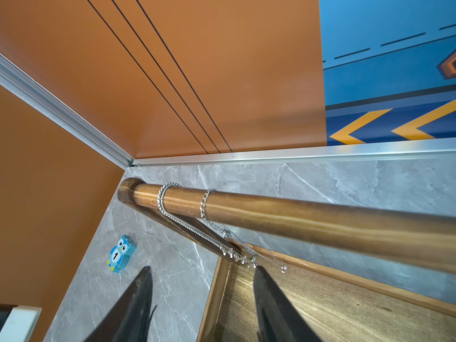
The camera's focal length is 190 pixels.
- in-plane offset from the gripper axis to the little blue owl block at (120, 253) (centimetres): 20 to the left, 29 down
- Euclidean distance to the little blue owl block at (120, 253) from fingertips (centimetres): 44
